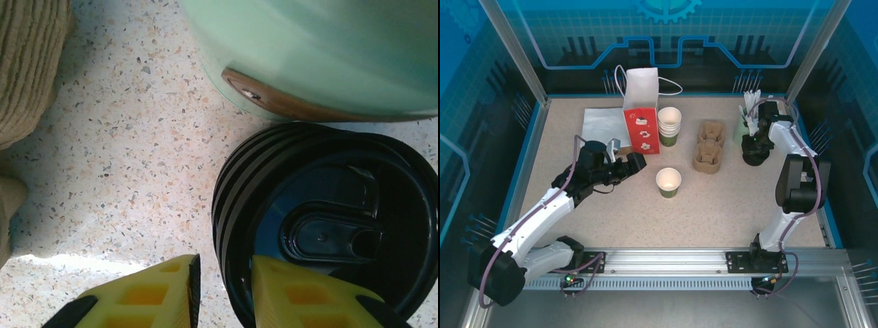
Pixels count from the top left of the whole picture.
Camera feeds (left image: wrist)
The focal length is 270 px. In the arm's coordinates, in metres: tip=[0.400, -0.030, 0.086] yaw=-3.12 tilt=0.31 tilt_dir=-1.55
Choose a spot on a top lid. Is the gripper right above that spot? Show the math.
Top lid: at (328, 218)
Spot straight below the gripper: (223, 261)
Offset right in the image ≈ 0.043 m
Offset up in the image ≈ 0.010 m
Image right, in the arm's axes = (cos(yaw), sin(yaw)) = (cos(-3.12), sin(-3.12)) = (-1.000, -0.022)
Image up, in the arm's axes = (-sin(yaw), cos(yaw)) = (0.022, -1.000)
Move = offset right × image right + offset up × image up = 0.043 × (-1.000, -0.022) + 0.010 × (0.022, -1.000) = (-0.043, -0.011) m
Target = tip + move = (0.400, -0.030) + (-0.043, -0.011) = (0.357, -0.041) m
Distance to move = √((-0.043)² + (-0.011)²) = 0.044 m
Lined up (within 0.02 m)? 0.044 ≥ 0.02, so no
